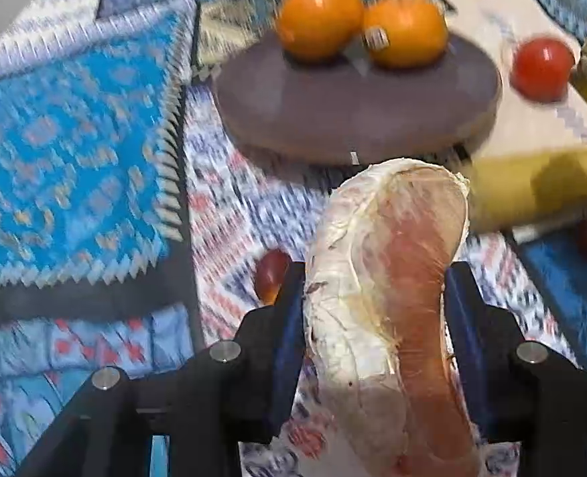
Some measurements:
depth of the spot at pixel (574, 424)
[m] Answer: 0.053 meters.
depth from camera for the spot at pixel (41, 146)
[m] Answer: 0.267 meters.
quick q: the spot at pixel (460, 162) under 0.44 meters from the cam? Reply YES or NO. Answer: YES.
